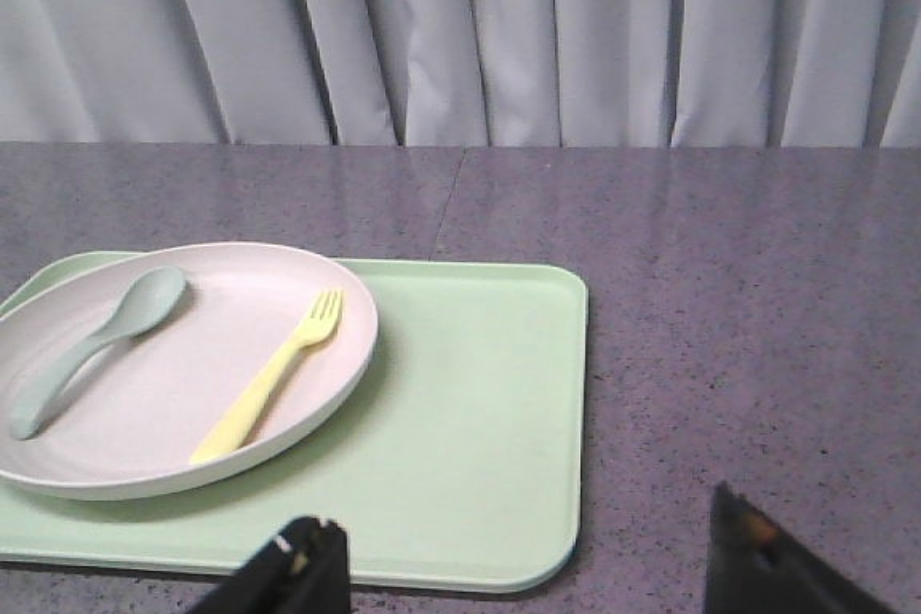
<question>If this image were rotated 180 degrees, which side of the gripper would the fork @ (229, 434) be on, left or right?</question>
<answer>right</answer>
<question>If the photo were rotated 180 degrees, which side would the plate @ (144, 402) end up on, right or left?</question>
<answer>right</answer>
